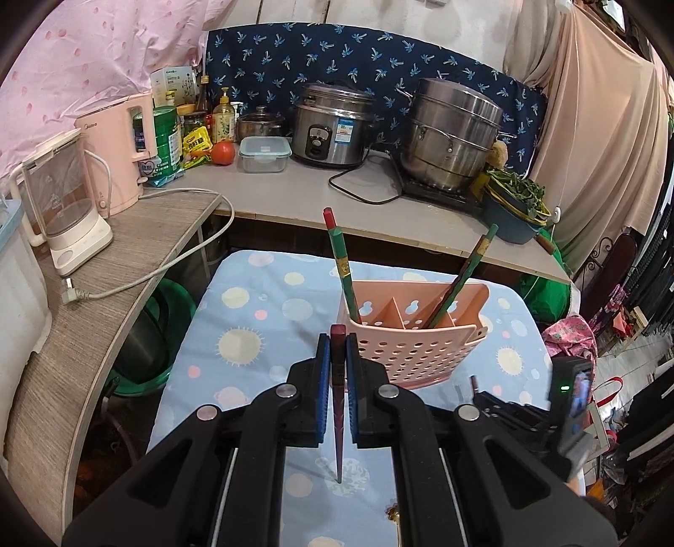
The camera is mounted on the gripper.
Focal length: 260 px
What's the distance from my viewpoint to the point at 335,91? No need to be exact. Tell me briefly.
60 cm.
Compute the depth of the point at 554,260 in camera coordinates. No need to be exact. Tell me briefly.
Somewhere near 68 cm.
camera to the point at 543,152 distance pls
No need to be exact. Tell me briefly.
Estimated at 74 cm.
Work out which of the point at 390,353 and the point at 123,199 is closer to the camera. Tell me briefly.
The point at 390,353, it seems.
